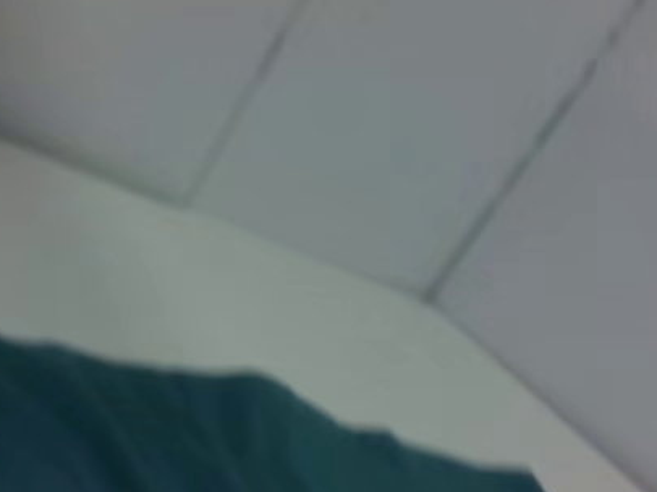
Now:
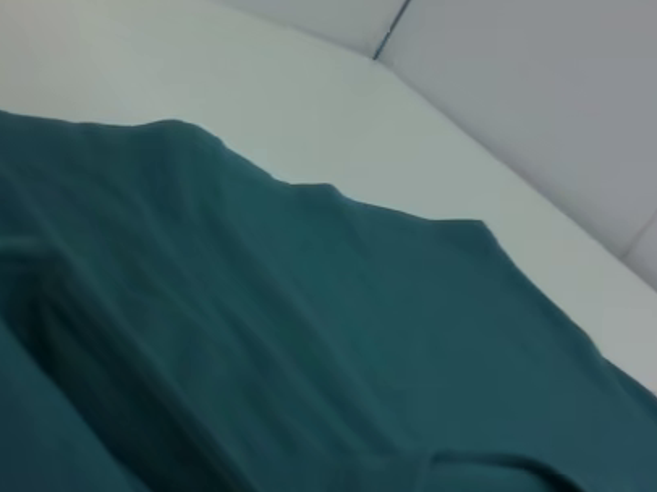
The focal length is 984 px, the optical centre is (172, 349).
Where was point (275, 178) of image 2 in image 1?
[339, 426]
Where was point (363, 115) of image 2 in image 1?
[417, 358]
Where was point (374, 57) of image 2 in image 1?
[426, 299]
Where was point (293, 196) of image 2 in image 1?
[355, 443]
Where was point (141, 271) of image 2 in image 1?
out of view
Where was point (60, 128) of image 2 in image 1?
[153, 376]
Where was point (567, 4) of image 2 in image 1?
[608, 268]
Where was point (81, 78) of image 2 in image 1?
[169, 325]
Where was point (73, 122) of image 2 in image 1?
[163, 369]
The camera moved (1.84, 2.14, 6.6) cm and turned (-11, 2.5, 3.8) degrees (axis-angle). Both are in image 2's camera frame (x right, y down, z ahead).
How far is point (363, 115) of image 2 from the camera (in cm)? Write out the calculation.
In image 1: (417, 358)
Lens distortion: small
With the camera's turn undone = (417, 358) rotated by (11, -2.5, -3.8) degrees = (370, 153)
Disparity in y = 153 - 115 = 38 px
Pixels from centre = 153 - 349 = -196 px
Depth = (focal length × move down - pixels from centre × move ahead) / disparity = (984 × 2.14 - (-196) × 6.6) / 38 = (2105.76 - (-1293.6)) / 38 = 3399.36 / 38 = 89.5 cm
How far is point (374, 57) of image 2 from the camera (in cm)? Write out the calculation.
In image 1: (426, 299)
Lens distortion: small
With the camera's turn undone = (426, 299) rotated by (11, -2.5, -3.8) degrees = (377, 91)
Disparity in y = 91 - 57 = 34 px
Pixels from centre = 91 - 349 = -258 px
Depth = (focal length × move down - pixels from centre × move ahead) / disparity = (984 × 2.14 - (-258) × 6.6) / 34 = (2105.76 - (-1702.8)) / 34 = 3808.56 / 34 = 112.0 cm
